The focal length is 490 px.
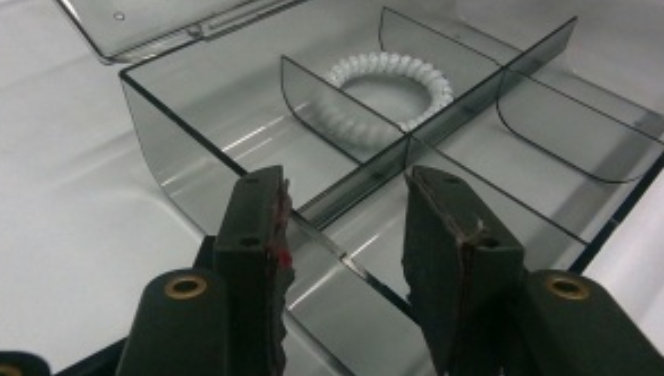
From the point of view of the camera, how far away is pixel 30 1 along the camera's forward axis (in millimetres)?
250

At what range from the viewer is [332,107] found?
0.585ft

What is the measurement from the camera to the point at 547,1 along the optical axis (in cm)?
22.3

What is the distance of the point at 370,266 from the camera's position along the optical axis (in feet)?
0.497

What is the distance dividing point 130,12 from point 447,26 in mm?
161

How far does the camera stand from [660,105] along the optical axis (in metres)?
0.214

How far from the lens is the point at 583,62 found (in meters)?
0.226

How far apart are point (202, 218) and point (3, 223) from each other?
6.7cm

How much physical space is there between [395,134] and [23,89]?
157 millimetres

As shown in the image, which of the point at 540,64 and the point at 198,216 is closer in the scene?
the point at 198,216

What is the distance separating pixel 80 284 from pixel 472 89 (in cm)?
14.2

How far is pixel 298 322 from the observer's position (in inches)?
5.24

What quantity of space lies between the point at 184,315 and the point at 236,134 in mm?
130

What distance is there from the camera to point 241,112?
0.183 metres

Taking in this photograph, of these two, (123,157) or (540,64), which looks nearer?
(123,157)

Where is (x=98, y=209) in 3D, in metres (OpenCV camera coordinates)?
(-0.078, 0.007, 0.159)

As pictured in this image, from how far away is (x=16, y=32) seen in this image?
22.9 centimetres

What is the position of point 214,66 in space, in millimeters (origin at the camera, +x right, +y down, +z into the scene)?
(-39, -40, 160)

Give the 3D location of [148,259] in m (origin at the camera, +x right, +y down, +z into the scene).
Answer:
(-0.056, 0.022, 0.147)

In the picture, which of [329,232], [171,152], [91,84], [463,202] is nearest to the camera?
[463,202]

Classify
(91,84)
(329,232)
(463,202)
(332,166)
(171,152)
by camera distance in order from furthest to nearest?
(91,84)
(332,166)
(329,232)
(171,152)
(463,202)

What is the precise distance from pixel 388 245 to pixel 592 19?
0.461 feet

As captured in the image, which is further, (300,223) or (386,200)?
(386,200)
